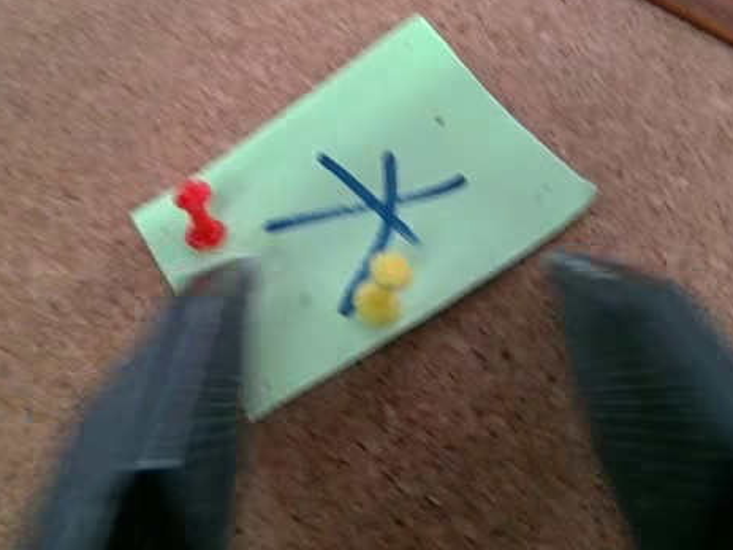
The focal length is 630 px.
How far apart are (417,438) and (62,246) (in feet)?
0.257

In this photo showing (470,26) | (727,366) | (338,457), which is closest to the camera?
(727,366)

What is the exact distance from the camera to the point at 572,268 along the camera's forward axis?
0.103 m

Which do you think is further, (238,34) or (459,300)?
(238,34)

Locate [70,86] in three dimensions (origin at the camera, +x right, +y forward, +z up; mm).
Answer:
(-70, 141, 45)

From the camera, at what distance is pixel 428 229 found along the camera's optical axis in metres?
0.119

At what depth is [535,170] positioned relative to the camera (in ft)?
0.405

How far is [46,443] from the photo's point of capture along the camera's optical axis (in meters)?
0.103

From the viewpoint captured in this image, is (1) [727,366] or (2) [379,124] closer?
(1) [727,366]

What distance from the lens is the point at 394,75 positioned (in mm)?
137

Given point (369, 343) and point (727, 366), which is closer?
point (727, 366)

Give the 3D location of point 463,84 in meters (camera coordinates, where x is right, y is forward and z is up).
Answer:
(0.021, 0.135, 0.041)

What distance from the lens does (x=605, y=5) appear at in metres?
0.146

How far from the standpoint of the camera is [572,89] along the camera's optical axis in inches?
5.28

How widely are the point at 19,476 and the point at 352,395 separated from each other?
2.24 inches

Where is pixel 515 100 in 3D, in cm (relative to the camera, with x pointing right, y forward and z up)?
(3.2, 13.3, 3.7)

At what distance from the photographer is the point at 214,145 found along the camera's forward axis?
131 mm

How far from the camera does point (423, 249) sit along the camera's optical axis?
0.116 m

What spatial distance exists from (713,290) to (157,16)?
0.453 feet

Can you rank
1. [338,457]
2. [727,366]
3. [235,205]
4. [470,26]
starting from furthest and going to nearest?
1. [470,26]
2. [235,205]
3. [338,457]
4. [727,366]

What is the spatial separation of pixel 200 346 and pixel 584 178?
0.264 ft

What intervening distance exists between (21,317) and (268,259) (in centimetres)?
4.8

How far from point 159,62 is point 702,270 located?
4.87 inches
